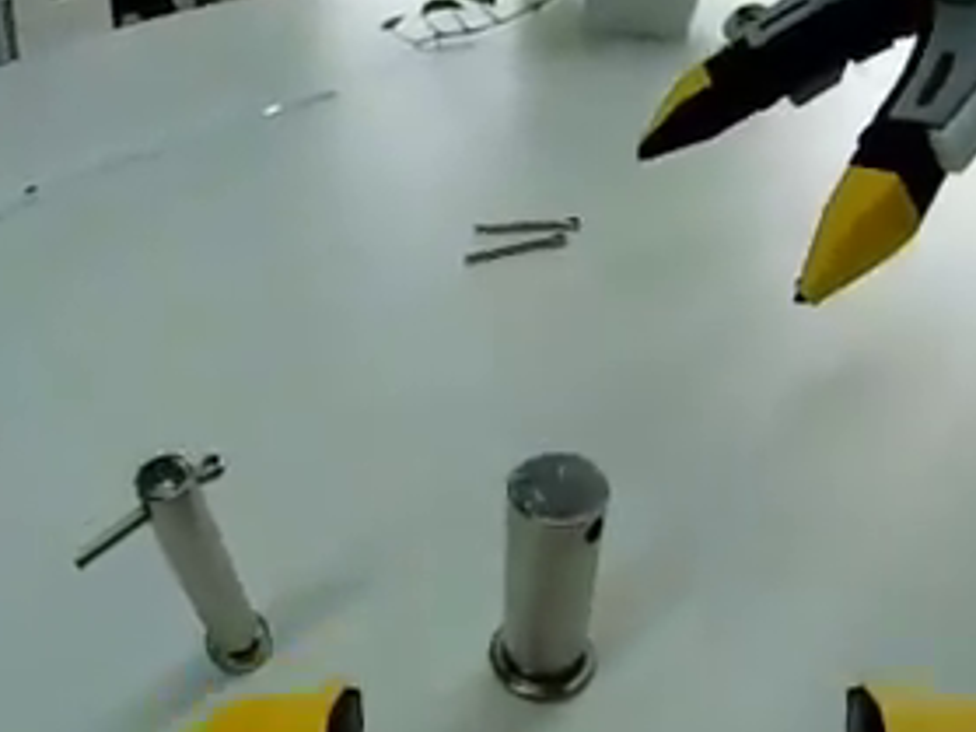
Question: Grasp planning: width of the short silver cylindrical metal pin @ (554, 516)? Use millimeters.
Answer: Approximately 18 mm

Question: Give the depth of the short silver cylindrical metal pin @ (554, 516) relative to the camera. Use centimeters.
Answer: Approximately 13.3 cm

